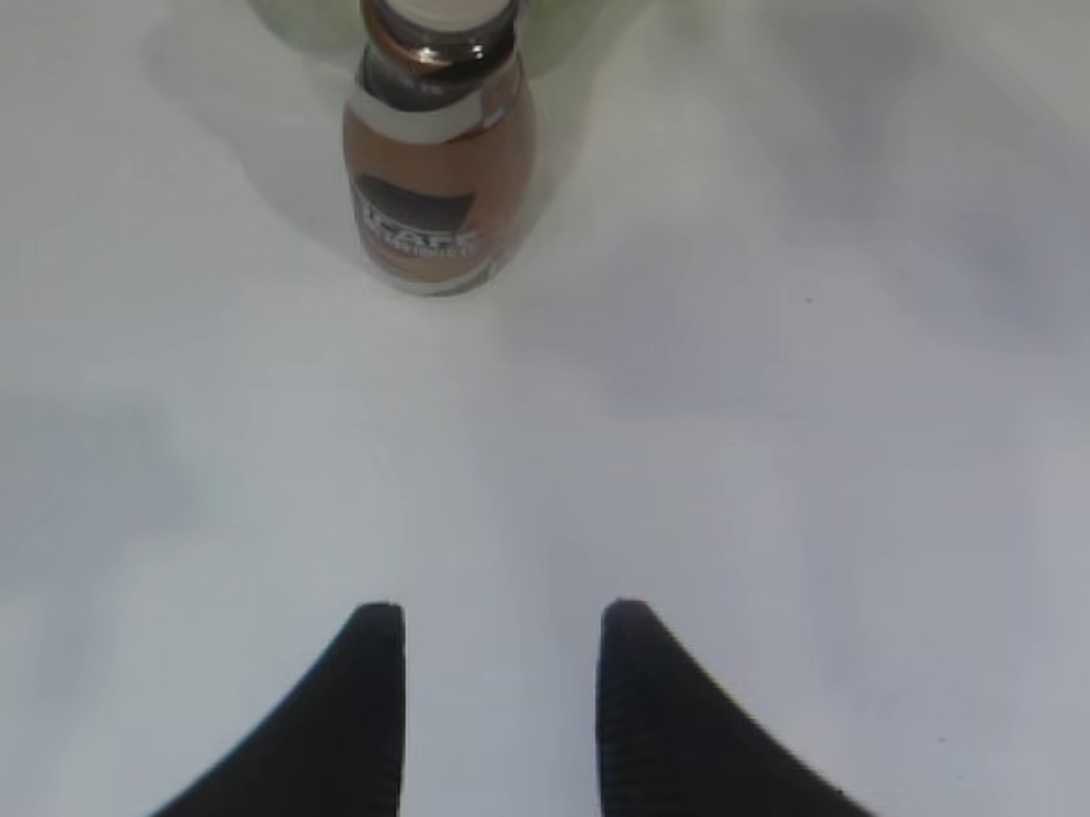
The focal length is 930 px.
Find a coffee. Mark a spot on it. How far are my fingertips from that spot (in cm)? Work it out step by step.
Where the fingertips would meet: pixel (502, 669), depth ≈ 12.0 cm
Coffee: pixel (435, 173), depth ≈ 25.1 cm
Ahead = object depth - fingertip depth = 25.1 - 12.0 = 13.1 cm
Right of the fingertips ≈ -1.6 cm
Down from the fingertips ≈ -9.9 cm
Straight-line distance = √(ahead² + right² + down²) = √(13.1² + (-1.6)² + (-9.9)²) = 16.5 cm
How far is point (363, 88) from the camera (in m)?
0.239
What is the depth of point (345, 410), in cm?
33.6
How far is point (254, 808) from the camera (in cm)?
7.4
